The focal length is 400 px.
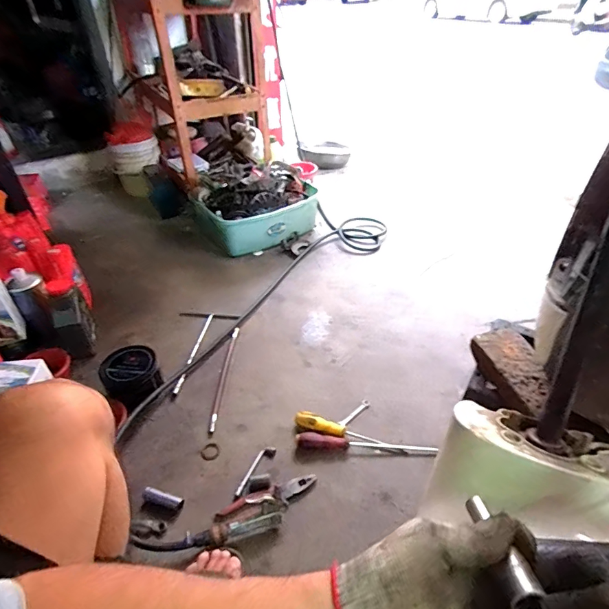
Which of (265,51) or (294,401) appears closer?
(294,401)

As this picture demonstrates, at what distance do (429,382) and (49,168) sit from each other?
79.29 inches

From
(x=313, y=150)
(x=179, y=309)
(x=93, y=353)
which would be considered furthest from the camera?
(x=313, y=150)

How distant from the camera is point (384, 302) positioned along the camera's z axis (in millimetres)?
1300

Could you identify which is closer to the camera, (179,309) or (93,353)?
(93,353)

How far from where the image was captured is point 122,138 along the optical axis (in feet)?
5.920

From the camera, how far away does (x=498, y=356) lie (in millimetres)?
808

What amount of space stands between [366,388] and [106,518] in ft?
2.262

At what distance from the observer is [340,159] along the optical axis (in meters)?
2.294

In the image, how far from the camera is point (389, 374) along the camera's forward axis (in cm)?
105.9

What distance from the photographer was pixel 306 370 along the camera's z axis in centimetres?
106.3

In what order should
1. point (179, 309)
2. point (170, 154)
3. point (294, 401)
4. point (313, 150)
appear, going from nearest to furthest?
point (294, 401), point (179, 309), point (170, 154), point (313, 150)

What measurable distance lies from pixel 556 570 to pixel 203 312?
1.135 meters

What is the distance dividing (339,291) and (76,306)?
766 mm

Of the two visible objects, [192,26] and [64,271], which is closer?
[64,271]

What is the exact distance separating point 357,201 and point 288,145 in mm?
505

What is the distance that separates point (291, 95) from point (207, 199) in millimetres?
1082

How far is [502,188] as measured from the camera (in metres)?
2.363

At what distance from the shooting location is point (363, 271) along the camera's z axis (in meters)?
1.436

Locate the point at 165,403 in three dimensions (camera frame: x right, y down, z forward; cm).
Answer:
(-33.7, 23.9, 99.0)

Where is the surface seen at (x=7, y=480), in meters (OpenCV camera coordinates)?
(-0.269, 0.160, 0.374)

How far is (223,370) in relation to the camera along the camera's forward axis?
1072 millimetres

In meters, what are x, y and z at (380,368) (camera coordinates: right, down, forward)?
(0.204, 0.170, 1.080)
